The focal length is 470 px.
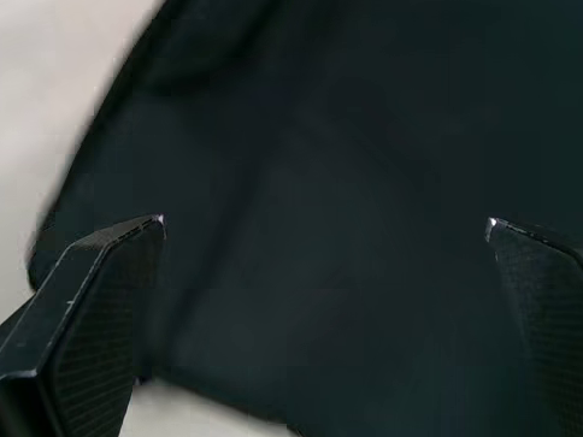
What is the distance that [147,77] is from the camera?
24.1cm

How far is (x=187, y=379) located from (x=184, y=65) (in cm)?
15.4

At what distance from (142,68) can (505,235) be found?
20.6 cm

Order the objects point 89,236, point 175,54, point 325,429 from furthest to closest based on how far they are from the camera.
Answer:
1. point 175,54
2. point 325,429
3. point 89,236

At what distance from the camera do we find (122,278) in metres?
0.079

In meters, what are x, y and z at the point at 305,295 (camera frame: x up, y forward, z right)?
(-0.032, 0.199, 0.006)

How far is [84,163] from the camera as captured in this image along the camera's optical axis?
24.1cm

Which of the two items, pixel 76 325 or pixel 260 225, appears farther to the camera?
pixel 260 225

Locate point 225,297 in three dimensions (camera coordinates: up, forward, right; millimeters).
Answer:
(-34, 205, -28)

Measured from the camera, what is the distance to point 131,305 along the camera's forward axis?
8.3 centimetres

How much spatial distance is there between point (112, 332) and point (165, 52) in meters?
0.205

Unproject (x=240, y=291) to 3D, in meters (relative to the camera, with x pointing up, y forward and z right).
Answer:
(-0.031, 0.206, -0.022)

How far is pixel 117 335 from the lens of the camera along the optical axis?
76 mm

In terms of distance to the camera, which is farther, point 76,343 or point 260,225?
point 260,225

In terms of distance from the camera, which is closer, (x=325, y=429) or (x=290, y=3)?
(x=325, y=429)

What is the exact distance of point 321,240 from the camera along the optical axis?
211mm

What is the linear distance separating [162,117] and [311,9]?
106mm

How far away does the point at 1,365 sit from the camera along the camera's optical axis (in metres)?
0.058

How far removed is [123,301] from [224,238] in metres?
0.140

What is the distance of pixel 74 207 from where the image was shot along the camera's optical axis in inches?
9.04

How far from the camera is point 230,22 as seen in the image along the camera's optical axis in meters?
0.254

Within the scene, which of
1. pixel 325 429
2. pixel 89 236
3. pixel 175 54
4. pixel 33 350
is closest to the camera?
pixel 33 350

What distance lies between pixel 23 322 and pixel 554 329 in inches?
3.27
